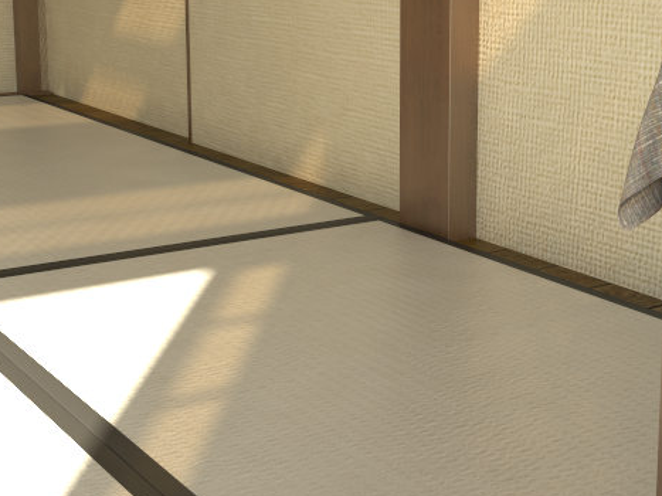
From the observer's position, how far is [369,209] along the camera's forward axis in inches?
119

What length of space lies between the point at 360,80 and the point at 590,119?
837mm

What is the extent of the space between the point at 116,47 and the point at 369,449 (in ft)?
10.1

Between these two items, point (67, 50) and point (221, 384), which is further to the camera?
point (67, 50)

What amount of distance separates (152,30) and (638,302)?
7.80 ft

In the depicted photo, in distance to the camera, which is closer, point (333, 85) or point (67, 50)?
point (333, 85)

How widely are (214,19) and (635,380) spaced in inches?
86.7

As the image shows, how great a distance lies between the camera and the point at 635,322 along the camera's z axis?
211 centimetres

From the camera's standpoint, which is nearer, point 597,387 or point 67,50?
point 597,387

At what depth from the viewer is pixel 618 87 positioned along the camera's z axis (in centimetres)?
228

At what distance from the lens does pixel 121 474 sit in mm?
1588

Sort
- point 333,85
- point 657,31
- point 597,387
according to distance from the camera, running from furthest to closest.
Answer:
1. point 333,85
2. point 657,31
3. point 597,387

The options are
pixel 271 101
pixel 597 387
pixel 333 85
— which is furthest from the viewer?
pixel 271 101

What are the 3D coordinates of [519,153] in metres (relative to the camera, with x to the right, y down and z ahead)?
(0.39, -0.19, 2.56)

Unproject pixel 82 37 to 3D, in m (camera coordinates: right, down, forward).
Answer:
(-0.91, -0.78, 4.72)

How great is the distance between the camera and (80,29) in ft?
15.5

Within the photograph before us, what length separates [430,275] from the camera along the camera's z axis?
2.41m

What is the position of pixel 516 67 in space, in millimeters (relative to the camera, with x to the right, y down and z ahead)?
(377, -368, 2526)

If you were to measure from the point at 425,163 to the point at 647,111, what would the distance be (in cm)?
144

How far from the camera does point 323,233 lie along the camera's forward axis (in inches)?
108

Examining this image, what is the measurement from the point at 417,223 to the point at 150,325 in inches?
32.3

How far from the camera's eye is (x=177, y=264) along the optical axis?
2.52 meters

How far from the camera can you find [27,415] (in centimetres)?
178
